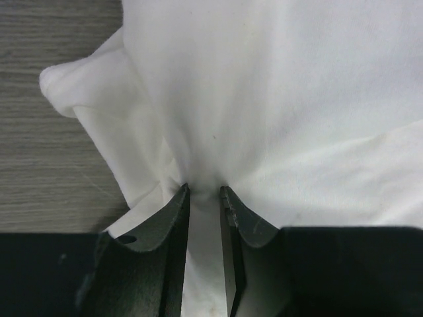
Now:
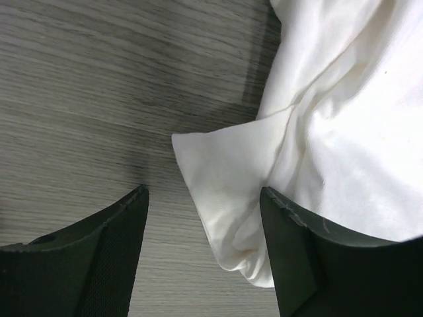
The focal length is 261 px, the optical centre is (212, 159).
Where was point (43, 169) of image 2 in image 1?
out of view
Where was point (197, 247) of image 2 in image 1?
out of view
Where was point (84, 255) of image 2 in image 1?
on the gripper
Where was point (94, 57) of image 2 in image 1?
out of view
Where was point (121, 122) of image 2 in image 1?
out of view
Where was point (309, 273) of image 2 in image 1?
on the gripper
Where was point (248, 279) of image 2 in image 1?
out of view
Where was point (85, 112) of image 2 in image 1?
out of view
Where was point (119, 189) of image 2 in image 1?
out of view
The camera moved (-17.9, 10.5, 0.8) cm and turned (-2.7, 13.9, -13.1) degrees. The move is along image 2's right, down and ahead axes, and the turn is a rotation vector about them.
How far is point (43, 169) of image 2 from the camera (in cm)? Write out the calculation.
In image 1: out of view, so can't triangulate
Depth ≈ 13.4 cm
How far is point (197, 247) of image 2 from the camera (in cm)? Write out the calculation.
In image 1: out of view, so can't triangulate
Depth ≈ 17.8 cm
